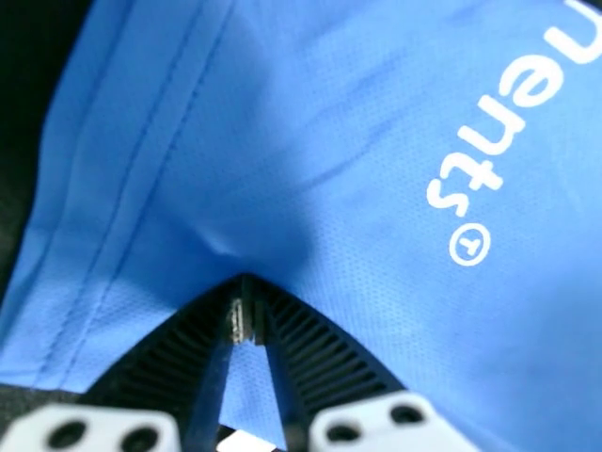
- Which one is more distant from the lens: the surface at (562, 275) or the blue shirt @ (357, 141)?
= surface at (562, 275)
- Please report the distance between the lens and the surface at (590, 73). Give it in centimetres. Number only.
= 12.9
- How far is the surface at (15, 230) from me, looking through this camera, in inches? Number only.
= 4.9
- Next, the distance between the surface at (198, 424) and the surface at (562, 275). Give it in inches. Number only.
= 5.2
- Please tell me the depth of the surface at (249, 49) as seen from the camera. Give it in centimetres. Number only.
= 11.4
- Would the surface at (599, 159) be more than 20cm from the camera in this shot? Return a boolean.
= False
